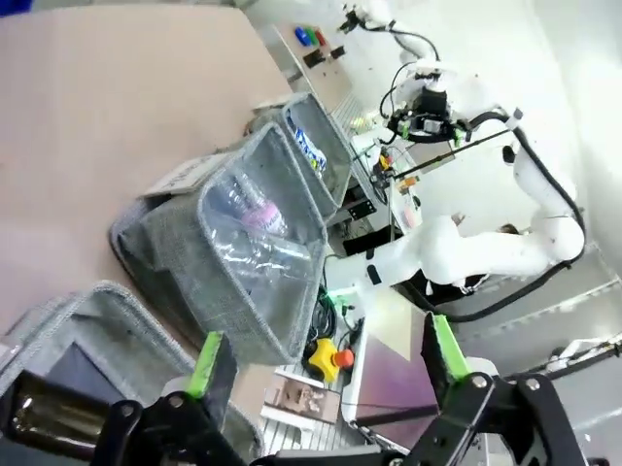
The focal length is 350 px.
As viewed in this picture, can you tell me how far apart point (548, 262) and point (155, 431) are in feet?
2.859

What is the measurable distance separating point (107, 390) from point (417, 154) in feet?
8.317

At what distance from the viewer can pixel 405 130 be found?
66.6cm

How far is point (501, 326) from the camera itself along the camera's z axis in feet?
9.491

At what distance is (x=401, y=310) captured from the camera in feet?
4.014

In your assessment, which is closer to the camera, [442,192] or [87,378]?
[87,378]

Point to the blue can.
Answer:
(308, 151)

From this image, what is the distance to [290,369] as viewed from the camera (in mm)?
735

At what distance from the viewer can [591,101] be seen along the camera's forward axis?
215.7 cm

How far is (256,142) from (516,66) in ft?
11.063

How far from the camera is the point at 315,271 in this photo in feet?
1.702

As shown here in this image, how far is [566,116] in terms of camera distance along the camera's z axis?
2.770m

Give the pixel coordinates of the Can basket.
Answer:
[331, 180]

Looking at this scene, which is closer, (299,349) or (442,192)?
(299,349)

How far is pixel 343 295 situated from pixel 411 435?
45.1cm

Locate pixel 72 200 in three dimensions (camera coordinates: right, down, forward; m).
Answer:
(-0.236, -0.038, 0.290)

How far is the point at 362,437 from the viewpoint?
2.814 feet

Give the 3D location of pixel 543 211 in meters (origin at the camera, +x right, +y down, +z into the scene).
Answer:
(0.550, -0.066, 0.705)

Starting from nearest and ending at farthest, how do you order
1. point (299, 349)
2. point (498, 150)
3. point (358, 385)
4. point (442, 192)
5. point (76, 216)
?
point (76, 216) < point (299, 349) < point (358, 385) < point (498, 150) < point (442, 192)
